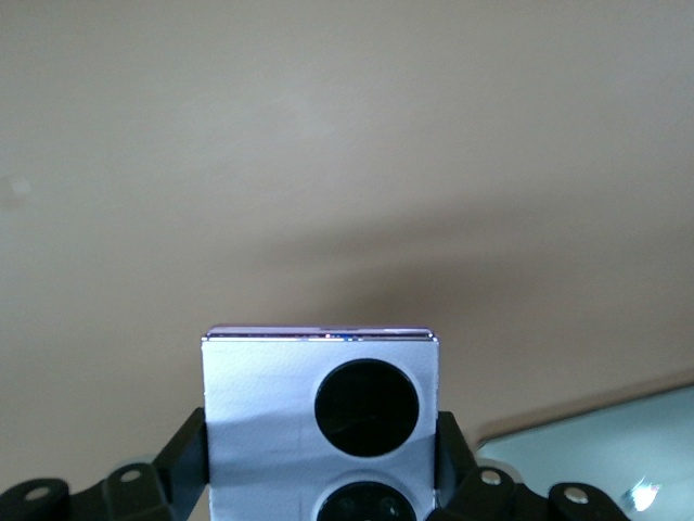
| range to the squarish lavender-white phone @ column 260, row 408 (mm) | 130 |
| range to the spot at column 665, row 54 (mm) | 366 |
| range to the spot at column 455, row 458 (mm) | 118 |
